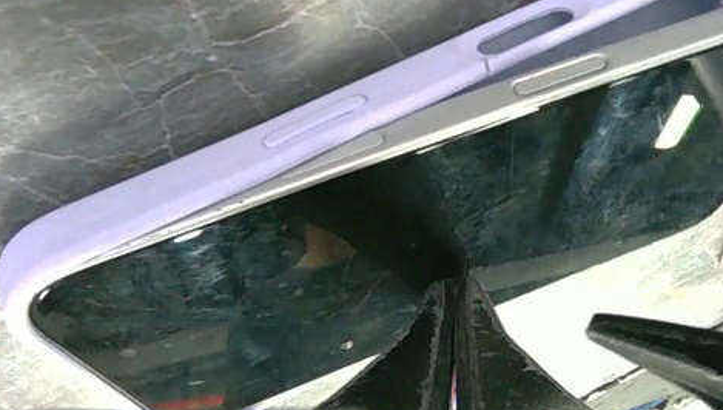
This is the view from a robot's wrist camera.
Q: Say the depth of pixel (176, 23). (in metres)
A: ~0.100 m
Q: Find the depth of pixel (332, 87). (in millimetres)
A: ~119 mm
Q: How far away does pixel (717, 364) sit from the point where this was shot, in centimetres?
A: ~11.2 cm
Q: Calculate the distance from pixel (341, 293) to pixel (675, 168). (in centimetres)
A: ~7.8 cm
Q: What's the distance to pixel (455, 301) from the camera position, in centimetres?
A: ~12.6 cm
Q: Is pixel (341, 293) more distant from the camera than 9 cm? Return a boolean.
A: True
